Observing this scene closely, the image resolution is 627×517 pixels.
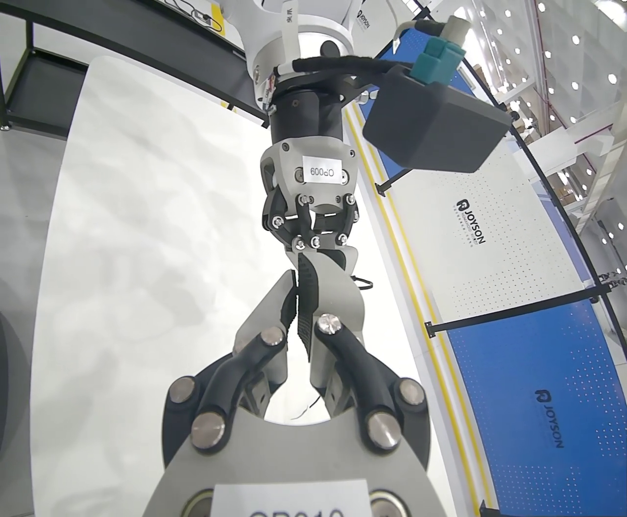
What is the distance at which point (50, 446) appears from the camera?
0.503 ft

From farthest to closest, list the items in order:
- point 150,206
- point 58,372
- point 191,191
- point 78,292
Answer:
point 191,191 → point 150,206 → point 78,292 → point 58,372

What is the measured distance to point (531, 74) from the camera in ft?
12.445

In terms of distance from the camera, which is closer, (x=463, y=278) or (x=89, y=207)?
(x=89, y=207)

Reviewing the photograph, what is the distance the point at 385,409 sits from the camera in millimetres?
62

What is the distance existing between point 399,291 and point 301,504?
1.950m

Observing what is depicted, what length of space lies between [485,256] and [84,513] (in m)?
1.626

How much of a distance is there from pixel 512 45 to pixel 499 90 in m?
0.801

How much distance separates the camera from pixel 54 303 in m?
0.187

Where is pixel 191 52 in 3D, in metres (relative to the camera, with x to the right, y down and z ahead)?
(-0.328, -0.630, 0.675)

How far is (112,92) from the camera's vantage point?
0.293 metres

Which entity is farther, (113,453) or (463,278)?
(463,278)

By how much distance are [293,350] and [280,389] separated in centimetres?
4.9

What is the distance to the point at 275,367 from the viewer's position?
81 mm

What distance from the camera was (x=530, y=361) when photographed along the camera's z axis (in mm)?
1538

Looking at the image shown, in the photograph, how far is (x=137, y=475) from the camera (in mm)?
179

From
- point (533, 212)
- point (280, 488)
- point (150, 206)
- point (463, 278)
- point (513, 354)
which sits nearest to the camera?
point (280, 488)

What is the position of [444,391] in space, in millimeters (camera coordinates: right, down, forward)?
(1093, 1002, 1779)

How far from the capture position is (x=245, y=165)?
0.393 metres

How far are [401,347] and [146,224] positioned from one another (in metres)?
0.510

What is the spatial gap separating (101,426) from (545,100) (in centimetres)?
672.9

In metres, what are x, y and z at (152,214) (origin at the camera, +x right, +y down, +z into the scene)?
(-0.170, -0.053, 0.271)

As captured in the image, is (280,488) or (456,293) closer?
(280,488)
